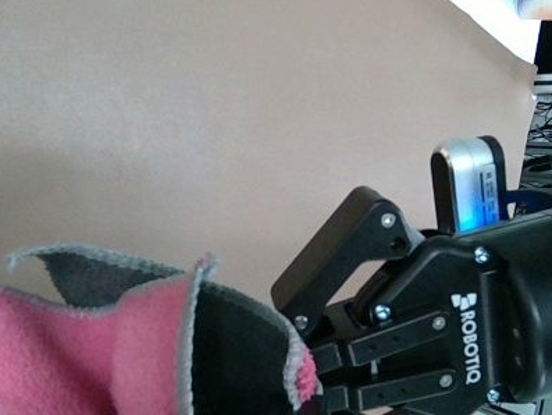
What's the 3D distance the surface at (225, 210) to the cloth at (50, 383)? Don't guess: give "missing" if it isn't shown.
47.9 centimetres
